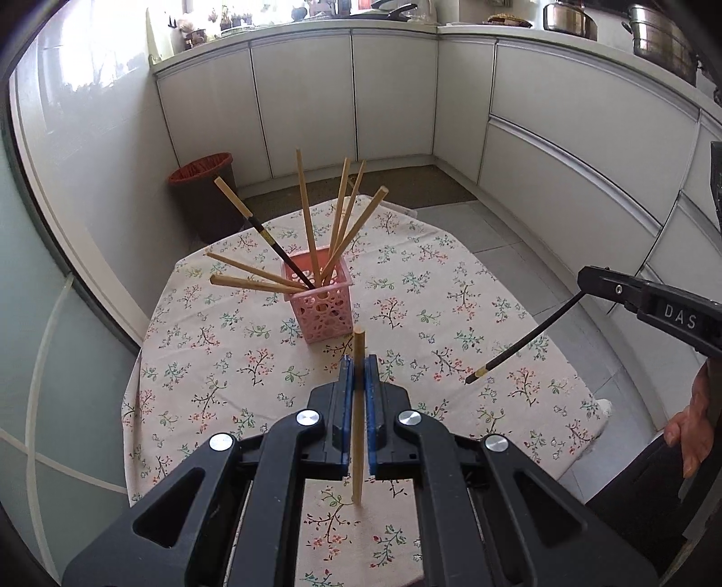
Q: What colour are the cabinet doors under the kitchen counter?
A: The cabinet doors are white.
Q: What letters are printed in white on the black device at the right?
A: DAS
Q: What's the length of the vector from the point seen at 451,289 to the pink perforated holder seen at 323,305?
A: 21.7 centimetres
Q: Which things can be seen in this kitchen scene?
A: A table with a cloth, a perforated holder with sticks in it, a bin, cabinets, metal pots, gripper jaws and part of a person's hand.
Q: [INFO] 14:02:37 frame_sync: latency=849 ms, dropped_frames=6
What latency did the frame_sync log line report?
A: 849 ms
